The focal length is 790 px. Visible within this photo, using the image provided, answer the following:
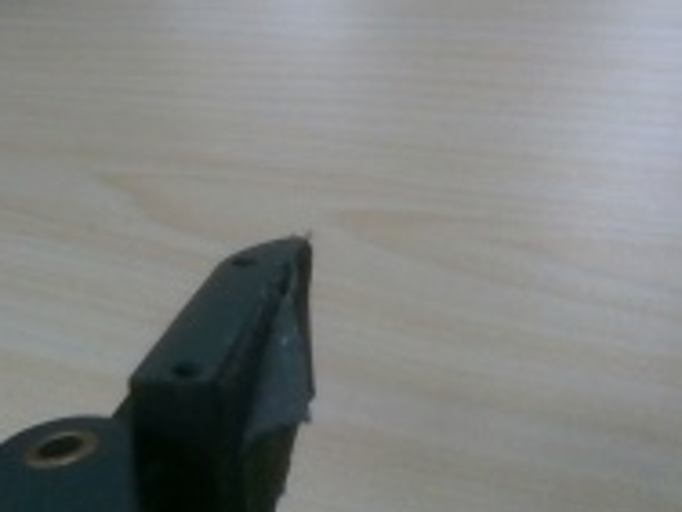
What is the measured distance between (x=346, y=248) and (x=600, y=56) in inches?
5.47

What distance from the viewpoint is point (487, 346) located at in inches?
7.49

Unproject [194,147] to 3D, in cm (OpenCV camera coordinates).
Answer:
(-5.3, -4.0, 29.7)

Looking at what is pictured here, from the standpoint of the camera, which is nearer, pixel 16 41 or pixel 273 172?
pixel 273 172

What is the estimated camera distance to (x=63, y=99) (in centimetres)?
35.1

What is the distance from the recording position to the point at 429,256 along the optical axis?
0.221 m

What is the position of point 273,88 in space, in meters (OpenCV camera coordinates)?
(-0.026, -0.067, 0.322)

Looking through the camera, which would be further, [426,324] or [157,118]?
[157,118]

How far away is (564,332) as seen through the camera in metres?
0.188

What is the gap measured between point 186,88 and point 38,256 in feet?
0.354

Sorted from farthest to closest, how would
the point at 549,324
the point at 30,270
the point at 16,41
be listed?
the point at 16,41 > the point at 30,270 > the point at 549,324

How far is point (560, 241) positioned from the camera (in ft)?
0.705

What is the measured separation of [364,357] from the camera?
0.643 feet

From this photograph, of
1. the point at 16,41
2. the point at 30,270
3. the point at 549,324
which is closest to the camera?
the point at 549,324

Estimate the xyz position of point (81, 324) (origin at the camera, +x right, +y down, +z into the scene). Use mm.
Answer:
(-71, 19, 229)

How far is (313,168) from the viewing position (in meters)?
0.269

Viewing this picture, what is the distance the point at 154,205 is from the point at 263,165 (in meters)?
0.038

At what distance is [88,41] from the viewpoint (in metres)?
0.399

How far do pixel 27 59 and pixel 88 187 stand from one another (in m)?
0.143

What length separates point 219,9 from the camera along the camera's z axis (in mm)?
403

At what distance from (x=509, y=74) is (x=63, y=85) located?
0.197m

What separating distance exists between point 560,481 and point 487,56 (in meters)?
0.197

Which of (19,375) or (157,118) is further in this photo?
(157,118)
